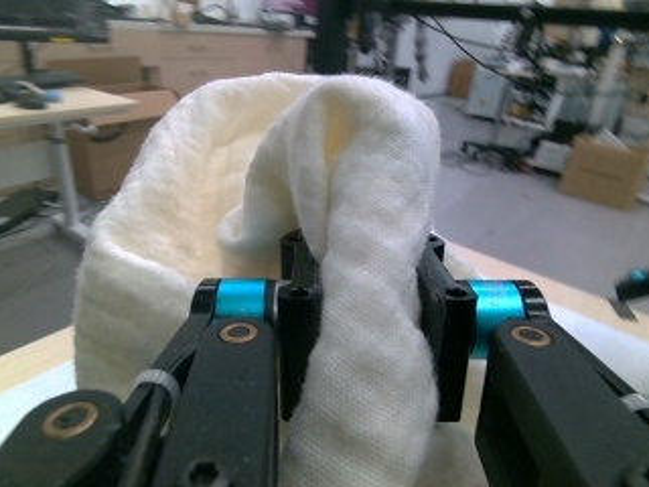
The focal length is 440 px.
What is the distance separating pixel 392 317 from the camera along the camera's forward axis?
0.258 feet

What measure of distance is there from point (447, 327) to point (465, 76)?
207.18 inches

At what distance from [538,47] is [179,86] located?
9.612 feet

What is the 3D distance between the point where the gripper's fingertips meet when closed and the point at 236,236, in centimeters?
4.7

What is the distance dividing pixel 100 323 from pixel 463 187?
3.02m

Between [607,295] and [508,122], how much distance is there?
8.723 ft

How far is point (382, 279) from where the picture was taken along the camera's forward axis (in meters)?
0.08

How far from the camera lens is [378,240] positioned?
8.4 centimetres

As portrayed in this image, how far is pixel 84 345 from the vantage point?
13.4cm

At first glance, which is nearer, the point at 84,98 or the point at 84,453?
the point at 84,453

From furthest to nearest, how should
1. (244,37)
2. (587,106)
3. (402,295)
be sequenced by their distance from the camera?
(587,106)
(244,37)
(402,295)

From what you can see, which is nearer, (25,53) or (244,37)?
(25,53)

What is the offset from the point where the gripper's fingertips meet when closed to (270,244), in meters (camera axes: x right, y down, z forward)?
(-0.023, -0.007, 0.019)

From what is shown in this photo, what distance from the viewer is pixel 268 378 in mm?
61

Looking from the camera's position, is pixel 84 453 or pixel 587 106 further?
pixel 587 106

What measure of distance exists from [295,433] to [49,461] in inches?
1.52

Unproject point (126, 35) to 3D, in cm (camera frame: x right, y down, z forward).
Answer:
(-109.9, -115.6, 240.8)

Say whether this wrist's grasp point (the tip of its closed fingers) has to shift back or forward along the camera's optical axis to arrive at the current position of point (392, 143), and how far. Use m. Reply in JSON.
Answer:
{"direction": "back", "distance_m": 0.024}

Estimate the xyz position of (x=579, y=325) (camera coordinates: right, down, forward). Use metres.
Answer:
(0.303, 0.098, 0.528)

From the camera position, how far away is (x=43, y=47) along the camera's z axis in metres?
2.08

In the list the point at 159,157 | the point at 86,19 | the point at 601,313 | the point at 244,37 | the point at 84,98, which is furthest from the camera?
the point at 244,37

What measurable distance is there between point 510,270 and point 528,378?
2.131 ft

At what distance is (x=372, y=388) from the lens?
0.07 meters

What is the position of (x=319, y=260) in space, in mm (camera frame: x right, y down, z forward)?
(-1, 4, 95)

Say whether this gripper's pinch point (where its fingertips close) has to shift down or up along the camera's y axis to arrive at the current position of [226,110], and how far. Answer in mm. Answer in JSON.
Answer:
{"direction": "up", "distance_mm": 60}

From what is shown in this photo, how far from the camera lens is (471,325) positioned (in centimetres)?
8.0

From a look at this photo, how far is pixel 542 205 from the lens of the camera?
9.054 feet
